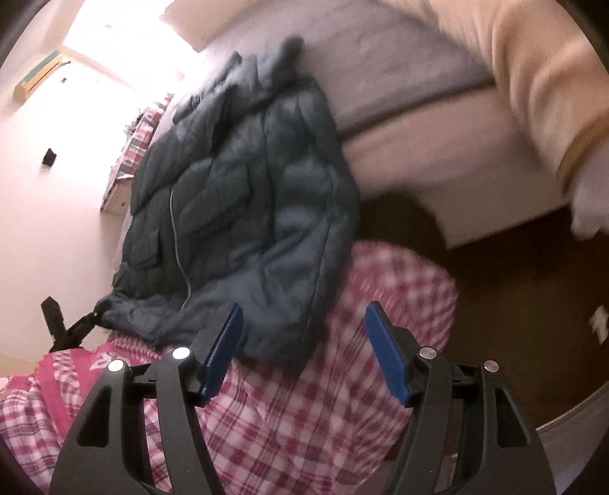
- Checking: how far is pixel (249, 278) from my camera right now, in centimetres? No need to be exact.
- roughly 22 centimetres
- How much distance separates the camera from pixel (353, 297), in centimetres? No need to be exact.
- roughly 17 centimetres
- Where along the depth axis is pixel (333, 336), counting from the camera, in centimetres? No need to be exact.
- roughly 16 centimetres
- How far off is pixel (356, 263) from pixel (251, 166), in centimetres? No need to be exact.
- roughly 16 centimetres
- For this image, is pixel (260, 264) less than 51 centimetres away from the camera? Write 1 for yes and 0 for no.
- 1
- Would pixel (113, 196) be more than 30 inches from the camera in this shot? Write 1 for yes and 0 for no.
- 1
